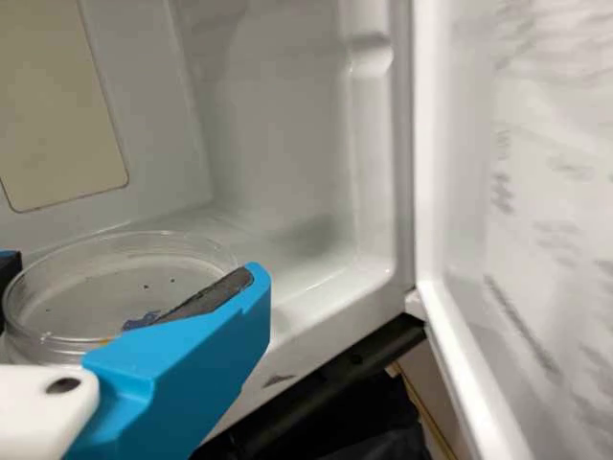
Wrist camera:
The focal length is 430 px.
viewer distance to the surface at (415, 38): 22.6 centimeters
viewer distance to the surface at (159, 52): 41.2 centimeters
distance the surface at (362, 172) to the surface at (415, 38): 8.4 centimeters
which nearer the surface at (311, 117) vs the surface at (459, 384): the surface at (459, 384)
